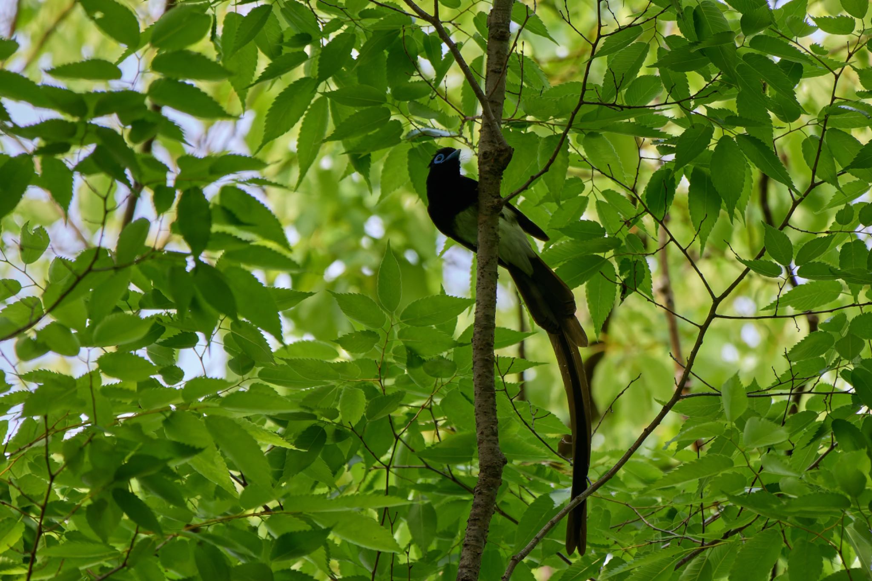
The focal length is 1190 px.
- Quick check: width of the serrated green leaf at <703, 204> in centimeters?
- ~2.4 cm
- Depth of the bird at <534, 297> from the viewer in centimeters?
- ~112.2 cm
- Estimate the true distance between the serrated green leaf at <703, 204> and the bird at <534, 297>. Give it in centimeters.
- ~26.1 cm
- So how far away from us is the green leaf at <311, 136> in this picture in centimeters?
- ~91.6 cm
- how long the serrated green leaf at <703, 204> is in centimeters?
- ~6.1 cm
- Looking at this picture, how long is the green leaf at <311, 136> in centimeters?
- ~7.1 cm
